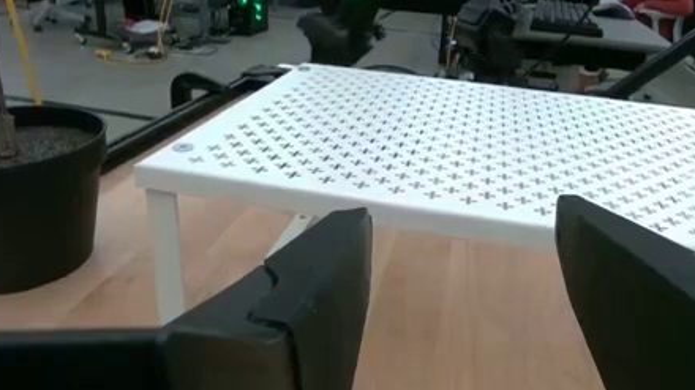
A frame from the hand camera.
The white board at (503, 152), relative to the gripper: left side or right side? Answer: right
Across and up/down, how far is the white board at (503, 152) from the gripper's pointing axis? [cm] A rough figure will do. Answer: right by 4 centimeters / down by 6 centimeters
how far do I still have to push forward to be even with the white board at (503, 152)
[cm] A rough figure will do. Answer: about 17 centimeters
